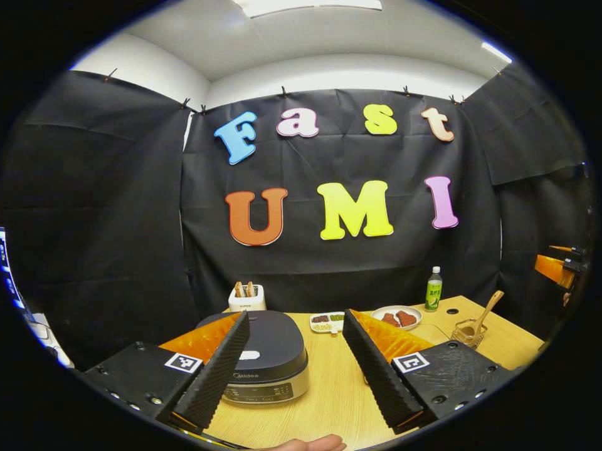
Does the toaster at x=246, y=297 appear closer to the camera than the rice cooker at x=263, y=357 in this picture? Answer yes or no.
No
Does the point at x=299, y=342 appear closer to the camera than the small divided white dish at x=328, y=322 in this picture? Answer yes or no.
Yes
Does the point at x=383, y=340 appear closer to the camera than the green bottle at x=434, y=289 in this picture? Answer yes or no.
Yes
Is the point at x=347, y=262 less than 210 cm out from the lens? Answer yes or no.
Yes
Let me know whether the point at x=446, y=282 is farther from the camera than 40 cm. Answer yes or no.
Yes
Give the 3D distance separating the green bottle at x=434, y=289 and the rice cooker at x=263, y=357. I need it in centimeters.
67 cm
